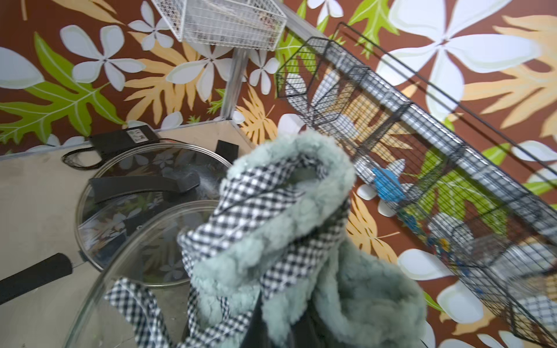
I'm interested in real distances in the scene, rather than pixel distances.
The segment joining pixel (x=505, y=80) and pixel (x=187, y=127) has a length of 760 mm.
Comparing pixel (x=232, y=317) with pixel (x=419, y=132), the nearer to the camera is pixel (x=232, y=317).
The depth of pixel (x=149, y=61) minus the depth of pixel (x=469, y=46) comes out to 180 mm.
Pixel (x=505, y=80) has a depth from the camera of 312 mm.
A straight line from pixel (x=469, y=46) to pixel (x=149, y=61) would be 684 mm long.
